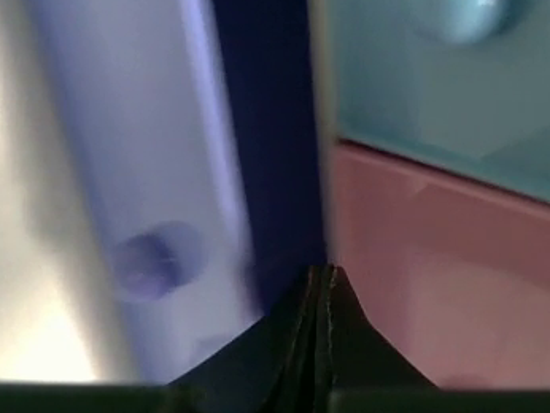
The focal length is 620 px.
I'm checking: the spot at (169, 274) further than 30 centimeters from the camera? No
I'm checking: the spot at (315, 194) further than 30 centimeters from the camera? No
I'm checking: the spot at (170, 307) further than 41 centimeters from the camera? No
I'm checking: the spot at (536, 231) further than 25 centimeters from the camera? No
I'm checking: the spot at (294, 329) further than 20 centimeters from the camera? No
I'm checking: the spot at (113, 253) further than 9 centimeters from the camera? Yes
